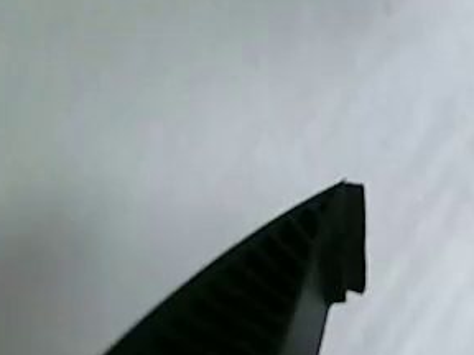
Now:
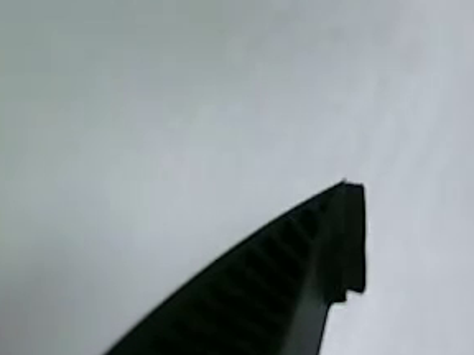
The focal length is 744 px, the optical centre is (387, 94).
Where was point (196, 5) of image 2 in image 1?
[357, 7]
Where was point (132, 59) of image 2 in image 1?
[287, 50]
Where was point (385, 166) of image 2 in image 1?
out of view
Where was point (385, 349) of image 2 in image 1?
out of view
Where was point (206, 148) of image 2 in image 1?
[345, 147]
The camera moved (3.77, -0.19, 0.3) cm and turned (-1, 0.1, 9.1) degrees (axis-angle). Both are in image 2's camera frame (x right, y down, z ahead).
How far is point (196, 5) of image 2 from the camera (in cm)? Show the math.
Same point in image 1: (357, 7)
Lens distortion: small
With the camera's turn undone = (357, 7) rotated by (1, -0.1, -9.1) degrees = (341, 0)
Parallax in x = 341 − 196 = 145 px
Pixels from centre = 341 − 387 = -46 px
Depth = (focal length × move right − pixels from centre × move ahead) ÷ parallax = (744 × 3.77 − (-46) × 0.3) ÷ 145 = (2804.88 − (-13.8)) ÷ 145 = 2818.68 ÷ 145 = 19.4 cm
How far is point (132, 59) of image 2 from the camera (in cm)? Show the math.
Same point in image 1: (287, 50)
Lens distortion: small
With the camera's turn undone = (287, 50) rotated by (1, -0.1, -9.1) degrees = (279, 53)
Parallax in x = 279 − 132 = 147 px
Pixels from centre = 279 − 387 = -108 px
Depth = (focal length × move right − pixels from centre × move ahead) ÷ parallax = (744 × 3.77 − (-108) × 0.3) ÷ 147 = (2804.88 − (-32.4)) ÷ 147 = 2837.28 ÷ 147 = 19.3 cm
